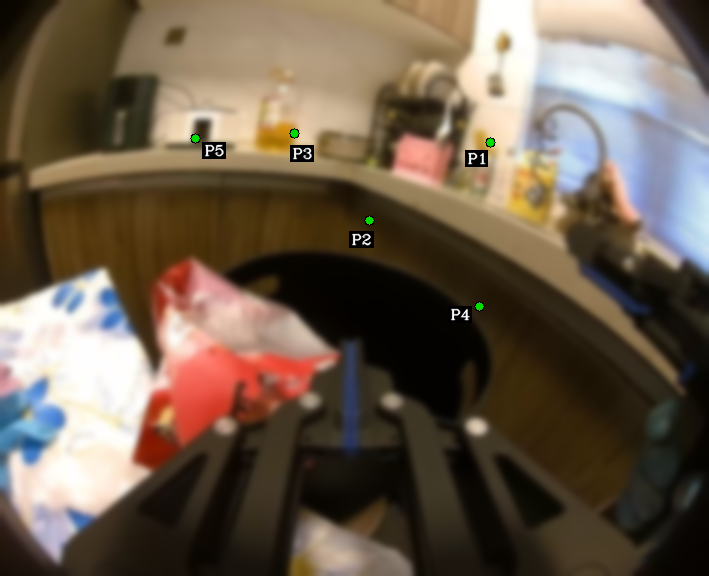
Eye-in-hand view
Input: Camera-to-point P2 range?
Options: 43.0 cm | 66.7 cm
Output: 66.7 cm
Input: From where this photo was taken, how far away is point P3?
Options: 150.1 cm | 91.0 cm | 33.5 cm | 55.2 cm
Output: 91.0 cm
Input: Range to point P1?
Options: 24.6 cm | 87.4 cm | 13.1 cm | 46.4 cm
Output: 87.4 cm
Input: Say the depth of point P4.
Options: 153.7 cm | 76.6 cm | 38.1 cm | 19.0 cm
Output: 38.1 cm
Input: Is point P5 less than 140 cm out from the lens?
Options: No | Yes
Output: Yes
